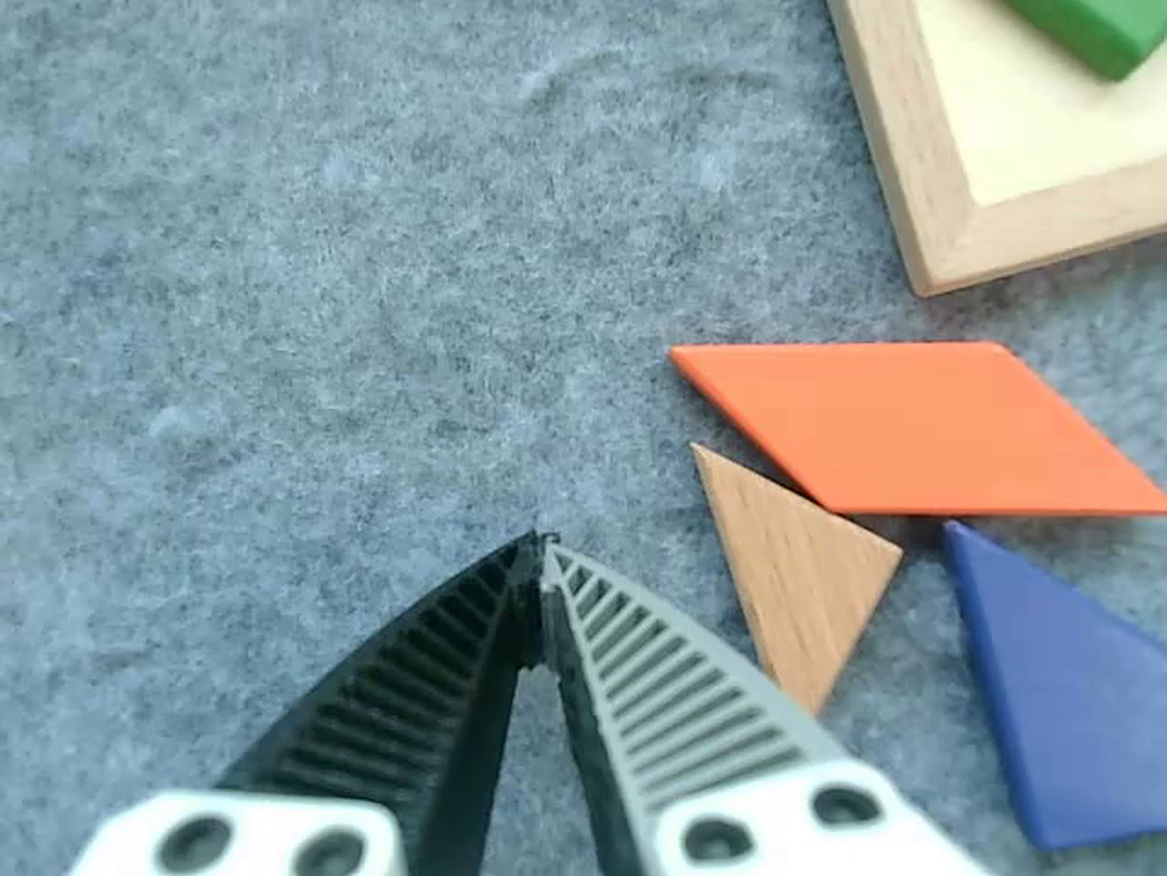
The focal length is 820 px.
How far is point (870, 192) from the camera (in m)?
0.132
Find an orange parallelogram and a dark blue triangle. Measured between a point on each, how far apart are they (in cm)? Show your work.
Orange parallelogram: at (881, 427), depth: about 12.0 cm
Dark blue triangle: at (1071, 679), depth: about 11.4 cm
Difference across the image: about 4.2 cm
Depth difference = 12.0 - 11.4 = 0.6 cm
Distance = sqrt(difference across the image^2 + depth difference^2) = sqrt(4.2^2 + 0.6^2) = 4.2 cm
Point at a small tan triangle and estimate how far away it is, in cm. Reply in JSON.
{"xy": [812, 573], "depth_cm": 12.0}
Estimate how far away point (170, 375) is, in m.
0.144
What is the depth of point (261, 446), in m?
0.141
